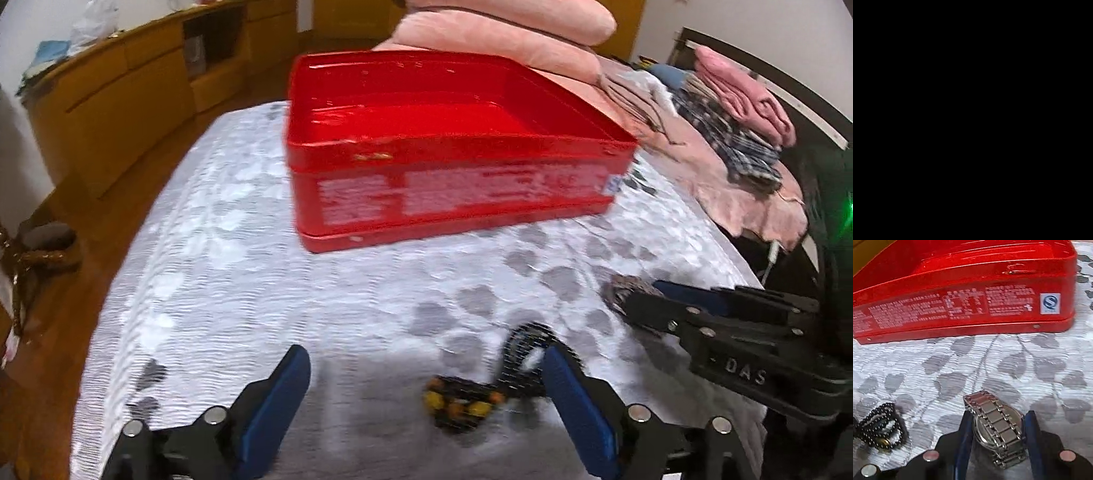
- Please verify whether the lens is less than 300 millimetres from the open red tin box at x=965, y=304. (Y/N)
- Y
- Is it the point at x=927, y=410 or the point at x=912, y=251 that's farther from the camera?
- The point at x=912, y=251
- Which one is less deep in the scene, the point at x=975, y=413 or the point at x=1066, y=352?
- The point at x=975, y=413
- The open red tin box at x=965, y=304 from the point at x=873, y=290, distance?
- 84 millimetres
